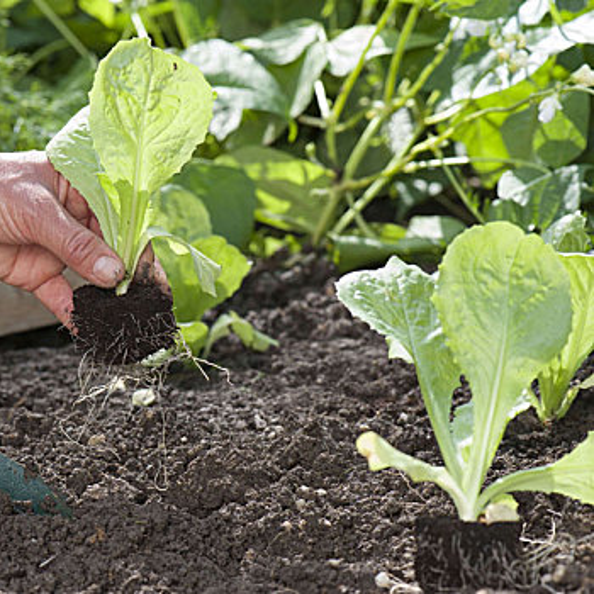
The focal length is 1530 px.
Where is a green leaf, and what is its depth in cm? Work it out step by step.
Location: (501, 325)
Edge pixels: (477, 491), (508, 223)
Apparent span = √((508 - 477)² + (491 - 223)²) = 270 px
True span ≈ 12.7 cm
Distance = focal length · true span / apparent span = 1530 · 12.7 / 270 = 72.0 cm
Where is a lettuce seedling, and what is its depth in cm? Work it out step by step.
Location: (134, 145)
Edge pixels: (124, 291), (141, 39)
Apparent span = √((141 - 124)² + (291 - 39)²) = 253 px
True span ≈ 13.1 cm
Distance = focal length · true span / apparent span = 1530 · 13.1 / 253 = 79.2 cm
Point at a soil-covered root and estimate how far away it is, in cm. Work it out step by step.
Location: (123, 323)
Edge pixels: (73, 325), (173, 319)
Apparent span = √((173 - 73)² + (325 - 319)²) = 100 px
True span ≈ 5.5 cm
Distance = focal length · true span / apparent span = 1530 · 5.5 / 100 = 84.2 cm
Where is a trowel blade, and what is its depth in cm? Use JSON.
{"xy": [0, 476], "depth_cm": 82.6}
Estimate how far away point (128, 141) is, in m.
0.80
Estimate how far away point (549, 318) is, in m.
0.71
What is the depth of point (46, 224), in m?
0.82
